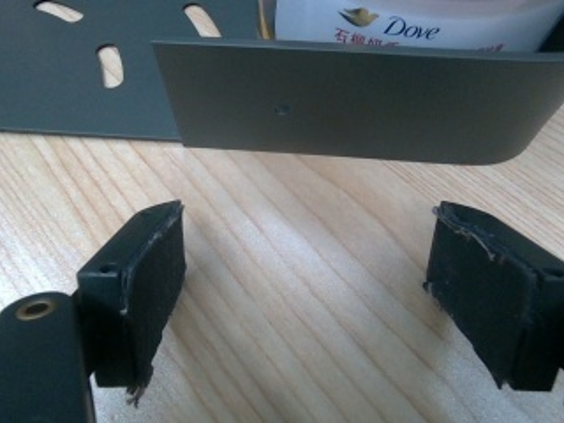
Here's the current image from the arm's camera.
Question: The spot at pixel (x=538, y=29) is how far from the camera?
Options: 6.9 centimeters | 4.9 centimeters | 9.8 centimeters
Answer: 9.8 centimeters

Question: Report the depth value at the spot at pixel (x=374, y=362).
Options: 5.5 centimeters | 16.9 centimeters | 9.6 centimeters | 3.1 centimeters
Answer: 9.6 centimeters

Question: which one closer to camera, the spot at pixel (x=413, y=208) or the spot at pixel (x=97, y=32)?
Options: the spot at pixel (x=413, y=208) | the spot at pixel (x=97, y=32)
Answer: the spot at pixel (x=413, y=208)

